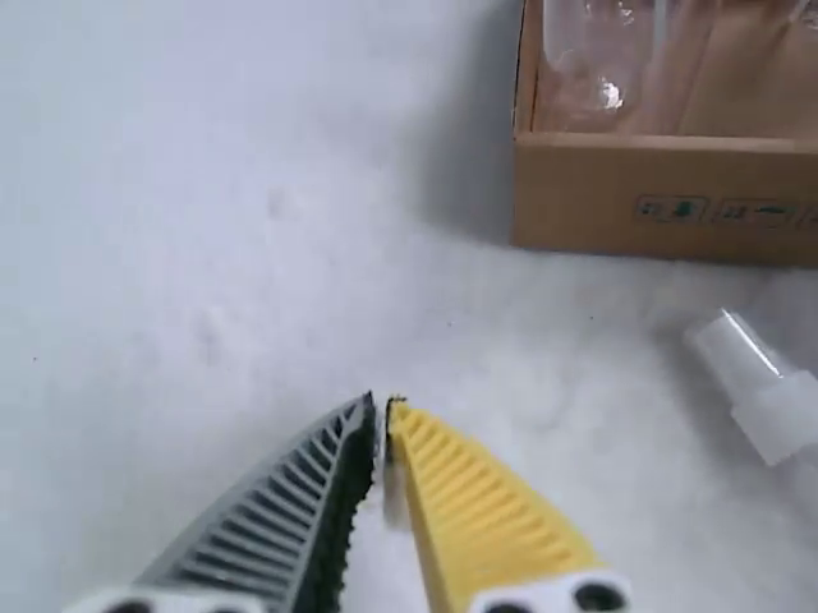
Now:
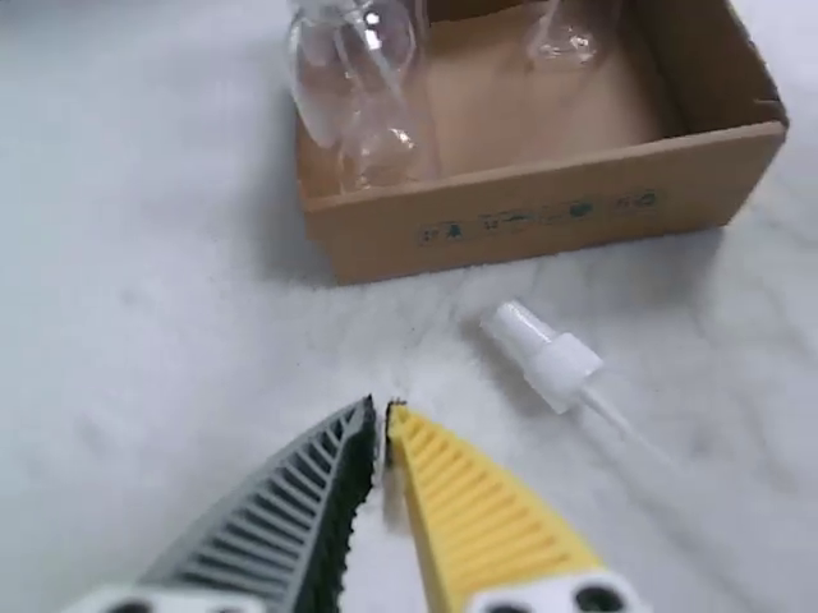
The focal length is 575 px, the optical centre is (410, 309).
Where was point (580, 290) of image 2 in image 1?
[816, 321]
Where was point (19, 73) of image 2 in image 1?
out of view
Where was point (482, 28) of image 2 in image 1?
out of view
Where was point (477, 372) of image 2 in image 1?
[666, 388]
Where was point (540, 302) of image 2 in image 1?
[761, 323]
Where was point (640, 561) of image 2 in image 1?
out of view
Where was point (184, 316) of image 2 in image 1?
[332, 243]
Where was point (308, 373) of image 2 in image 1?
[460, 339]
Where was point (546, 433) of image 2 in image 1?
[744, 483]
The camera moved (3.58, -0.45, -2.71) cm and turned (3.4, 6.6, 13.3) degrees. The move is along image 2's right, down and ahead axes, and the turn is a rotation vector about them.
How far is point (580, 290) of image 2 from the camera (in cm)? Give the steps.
In image 1: (816, 321)
Lens distortion: small
Without the rotation = (816, 321) rotated by (-3.4, -6.6, -13.3) degrees = (720, 273)
Parallax in x = 720 - 580 = 140 px
Pixels from centre = 720 - 410 = 310 px
Depth = (focal length * move right - pixels from centre * move ahead) / parallax = (575 * 3.58 - 310 * (-2.71)) / 140 = (2058.5 - (-840.1)) / 140 = 2898.6 / 140 = 20.7 cm
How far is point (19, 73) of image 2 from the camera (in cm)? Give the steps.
In image 1: out of view, so can't triangulate
Depth by eye ≈ 33.8 cm
